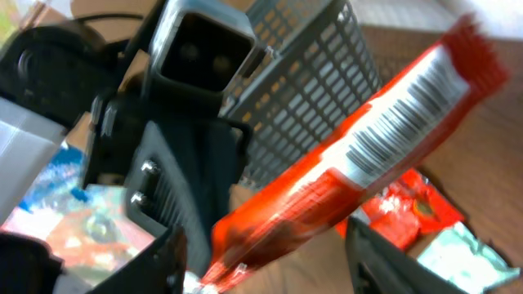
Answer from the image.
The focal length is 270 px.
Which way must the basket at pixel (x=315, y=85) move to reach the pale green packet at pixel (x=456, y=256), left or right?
Right.
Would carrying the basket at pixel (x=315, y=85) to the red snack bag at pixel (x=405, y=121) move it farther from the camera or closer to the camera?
Closer.
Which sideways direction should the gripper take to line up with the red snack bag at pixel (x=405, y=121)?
Right.
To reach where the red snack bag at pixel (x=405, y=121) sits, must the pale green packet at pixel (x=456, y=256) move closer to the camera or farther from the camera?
Closer.
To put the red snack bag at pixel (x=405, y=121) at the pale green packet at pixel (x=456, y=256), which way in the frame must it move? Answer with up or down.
Down.
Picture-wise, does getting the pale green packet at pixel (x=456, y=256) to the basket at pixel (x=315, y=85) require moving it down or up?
Up.
